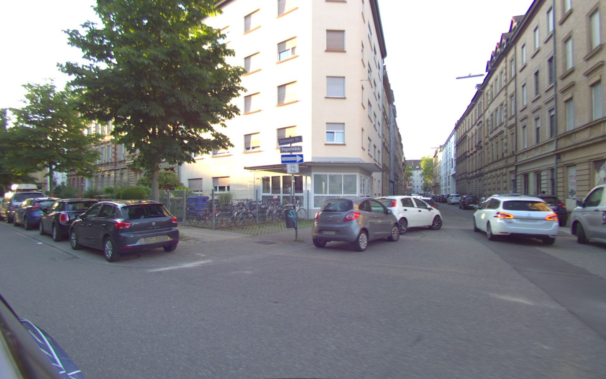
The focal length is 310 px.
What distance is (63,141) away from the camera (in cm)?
1922

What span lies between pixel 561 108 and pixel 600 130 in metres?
4.81

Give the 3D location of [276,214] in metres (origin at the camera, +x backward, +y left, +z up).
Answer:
(-17.37, 1.23, -1.42)

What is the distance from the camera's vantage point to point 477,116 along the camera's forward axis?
4389cm

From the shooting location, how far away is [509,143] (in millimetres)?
30227

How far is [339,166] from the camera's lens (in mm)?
19066

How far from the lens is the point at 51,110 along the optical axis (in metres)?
18.3

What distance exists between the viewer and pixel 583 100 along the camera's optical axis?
17197mm

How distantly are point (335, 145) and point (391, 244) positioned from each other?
10.0 m

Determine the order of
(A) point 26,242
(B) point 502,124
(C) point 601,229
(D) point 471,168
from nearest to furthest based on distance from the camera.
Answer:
(C) point 601,229
(A) point 26,242
(B) point 502,124
(D) point 471,168

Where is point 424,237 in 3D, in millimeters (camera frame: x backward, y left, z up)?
(-11459, -4615, -1748)

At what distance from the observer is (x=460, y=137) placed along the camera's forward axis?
2402 inches

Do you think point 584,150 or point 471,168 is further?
point 471,168

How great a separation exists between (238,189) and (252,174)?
1931 millimetres

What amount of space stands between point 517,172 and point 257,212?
24.8 m

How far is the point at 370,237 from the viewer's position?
8.97 meters

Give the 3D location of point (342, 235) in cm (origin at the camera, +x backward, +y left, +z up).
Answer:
(-852, -120, -123)

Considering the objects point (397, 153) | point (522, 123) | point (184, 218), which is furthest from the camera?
point (397, 153)

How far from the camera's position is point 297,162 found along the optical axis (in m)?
10.5

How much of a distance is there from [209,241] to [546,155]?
22925mm

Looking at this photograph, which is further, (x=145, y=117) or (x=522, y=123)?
(x=522, y=123)

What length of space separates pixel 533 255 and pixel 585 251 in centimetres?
216

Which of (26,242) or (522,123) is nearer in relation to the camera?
(26,242)
